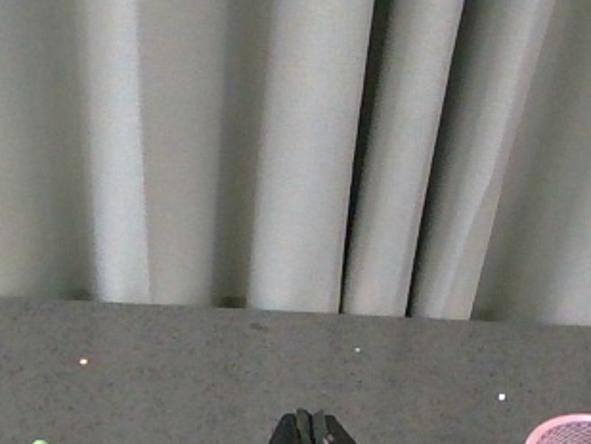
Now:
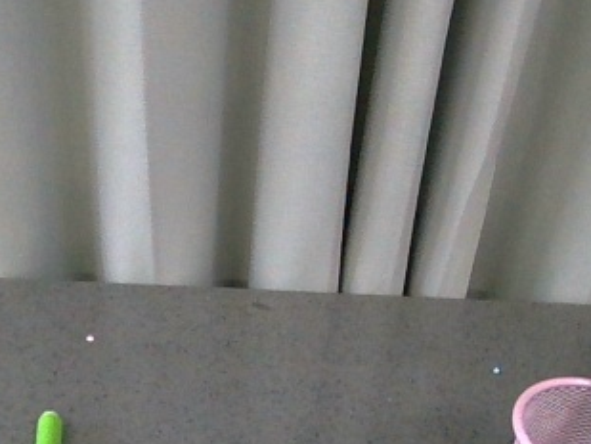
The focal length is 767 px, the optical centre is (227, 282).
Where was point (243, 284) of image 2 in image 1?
[242, 303]
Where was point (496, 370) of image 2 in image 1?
[501, 396]
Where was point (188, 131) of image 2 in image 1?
[185, 146]
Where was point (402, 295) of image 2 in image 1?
[405, 316]
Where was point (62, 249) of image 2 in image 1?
[55, 265]
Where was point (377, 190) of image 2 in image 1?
[380, 208]
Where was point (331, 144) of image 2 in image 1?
[333, 161]
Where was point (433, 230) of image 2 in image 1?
[437, 249]
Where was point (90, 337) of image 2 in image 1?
[84, 360]
